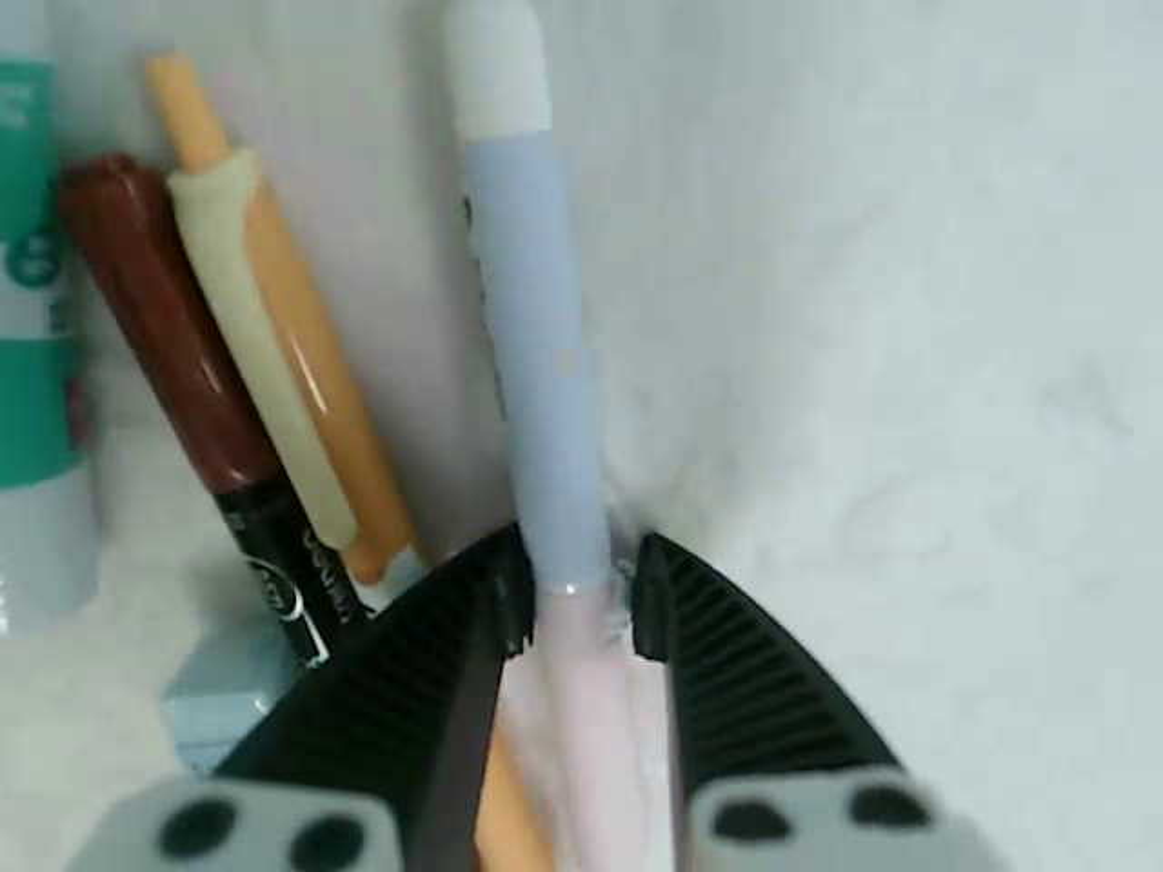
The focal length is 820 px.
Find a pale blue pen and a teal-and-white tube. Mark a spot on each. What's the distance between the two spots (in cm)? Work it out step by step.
Pale blue pen: at (536, 347), depth: about 11.5 cm
Teal-and-white tube: at (37, 364), depth: about 12.2 cm
Gap in the image plane: about 7.5 cm
Depth gap = 12.2 - 11.5 = 0.7 cm
Total distance = sqrt(gap in the image plane^2 + depth gap^2) = sqrt(7.5^2 + 0.7^2) = 7.5 cm
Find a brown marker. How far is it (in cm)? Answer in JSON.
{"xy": [173, 309], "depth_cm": 12.5}
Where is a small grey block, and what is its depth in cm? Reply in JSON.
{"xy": [220, 682], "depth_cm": 14.6}
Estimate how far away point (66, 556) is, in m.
0.13
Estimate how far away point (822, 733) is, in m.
0.09
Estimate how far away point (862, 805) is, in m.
0.08
